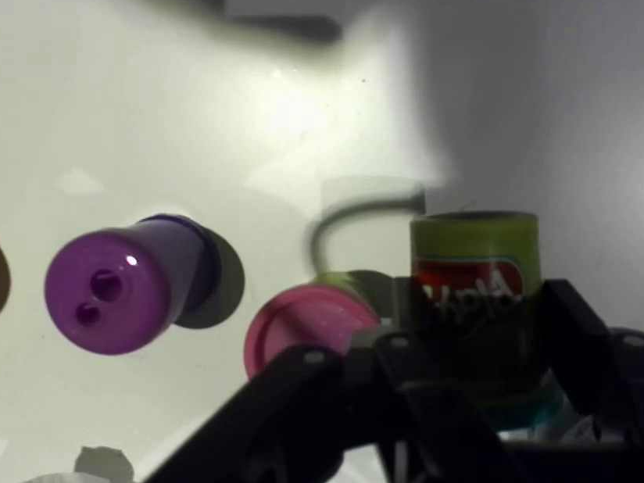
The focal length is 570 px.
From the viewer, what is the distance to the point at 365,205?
244 mm

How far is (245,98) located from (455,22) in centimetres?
9.2

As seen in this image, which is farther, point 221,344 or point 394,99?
point 221,344

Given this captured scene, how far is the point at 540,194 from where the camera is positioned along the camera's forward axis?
231mm

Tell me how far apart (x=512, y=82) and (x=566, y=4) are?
36mm

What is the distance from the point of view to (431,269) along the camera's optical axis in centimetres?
15.7

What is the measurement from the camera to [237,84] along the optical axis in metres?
0.245

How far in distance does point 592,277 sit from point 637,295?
0.020 meters

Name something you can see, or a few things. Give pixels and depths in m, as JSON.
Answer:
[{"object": "green cup", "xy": [476, 245], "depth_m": 0.151}, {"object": "pink-lidded cup", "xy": [309, 320], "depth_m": 0.203}]

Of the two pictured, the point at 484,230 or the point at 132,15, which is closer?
the point at 484,230

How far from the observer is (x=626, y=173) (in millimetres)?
223

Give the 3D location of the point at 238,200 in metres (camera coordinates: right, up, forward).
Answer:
(-0.036, 0.018, 0.253)

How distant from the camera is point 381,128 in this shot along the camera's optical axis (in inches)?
9.34

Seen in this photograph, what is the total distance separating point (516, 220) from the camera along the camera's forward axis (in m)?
0.153

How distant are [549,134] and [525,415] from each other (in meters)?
0.125

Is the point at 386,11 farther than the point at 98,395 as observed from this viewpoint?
No

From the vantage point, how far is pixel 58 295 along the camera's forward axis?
0.211m

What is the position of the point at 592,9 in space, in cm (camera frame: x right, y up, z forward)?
(10.6, 9.1, 21.5)
